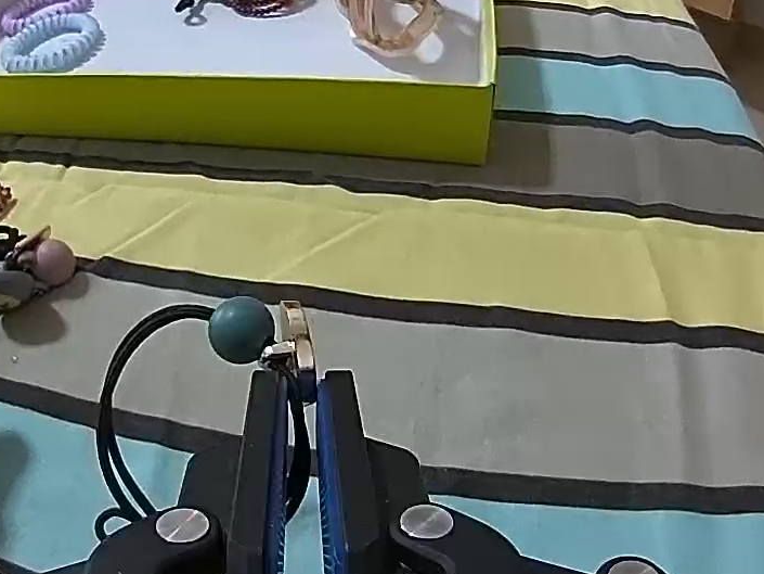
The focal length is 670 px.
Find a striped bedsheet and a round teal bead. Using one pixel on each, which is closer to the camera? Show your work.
Striped bedsheet: at (597, 336), depth ≈ 17.7 cm
Round teal bead: at (242, 327), depth ≈ 12.7 cm
Depths: 12.7 < 17.7
Answer: round teal bead
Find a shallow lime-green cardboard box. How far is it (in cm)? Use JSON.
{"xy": [386, 116], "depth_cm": 22.7}
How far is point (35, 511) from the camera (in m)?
0.153
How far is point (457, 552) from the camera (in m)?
0.068
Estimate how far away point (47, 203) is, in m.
0.241
